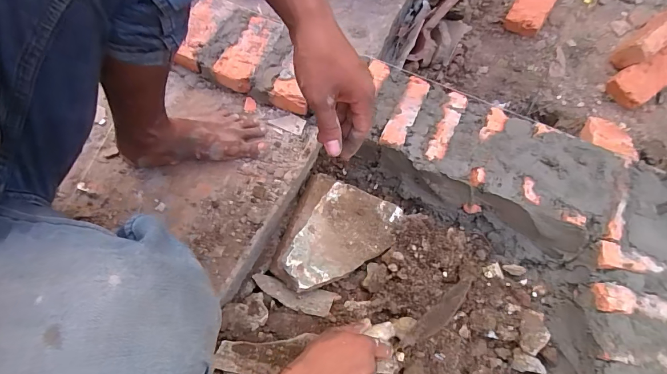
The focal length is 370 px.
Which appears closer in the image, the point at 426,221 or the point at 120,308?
the point at 120,308

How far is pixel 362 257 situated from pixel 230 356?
26.0 cm

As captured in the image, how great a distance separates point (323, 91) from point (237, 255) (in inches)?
13.73

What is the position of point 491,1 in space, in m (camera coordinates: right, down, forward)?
(0.394, -0.462, 0.926)

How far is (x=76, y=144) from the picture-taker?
42.2 cm

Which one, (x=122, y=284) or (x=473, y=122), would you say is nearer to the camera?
(x=122, y=284)

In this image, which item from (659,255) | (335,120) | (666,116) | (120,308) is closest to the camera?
(120,308)

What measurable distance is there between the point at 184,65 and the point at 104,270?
2.056ft

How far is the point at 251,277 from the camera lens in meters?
0.651

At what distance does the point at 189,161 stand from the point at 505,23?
0.766 m

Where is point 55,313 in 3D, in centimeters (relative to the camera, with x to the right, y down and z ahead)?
(-12.8, 5.8, 17.1)

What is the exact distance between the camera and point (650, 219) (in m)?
0.585

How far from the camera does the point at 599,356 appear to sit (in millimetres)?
526

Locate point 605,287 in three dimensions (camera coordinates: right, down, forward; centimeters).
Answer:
(40.6, 15.0, 55.6)

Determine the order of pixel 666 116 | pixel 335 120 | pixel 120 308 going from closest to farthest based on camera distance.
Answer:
1. pixel 120 308
2. pixel 335 120
3. pixel 666 116

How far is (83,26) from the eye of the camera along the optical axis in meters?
0.314

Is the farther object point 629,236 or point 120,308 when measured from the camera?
point 629,236

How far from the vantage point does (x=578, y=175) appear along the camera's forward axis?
60.9cm

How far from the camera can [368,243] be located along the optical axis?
2.151ft

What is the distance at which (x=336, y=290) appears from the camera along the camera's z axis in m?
0.663

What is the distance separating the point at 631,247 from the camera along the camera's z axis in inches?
22.48

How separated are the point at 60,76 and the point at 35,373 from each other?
278 millimetres

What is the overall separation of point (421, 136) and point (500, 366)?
401mm
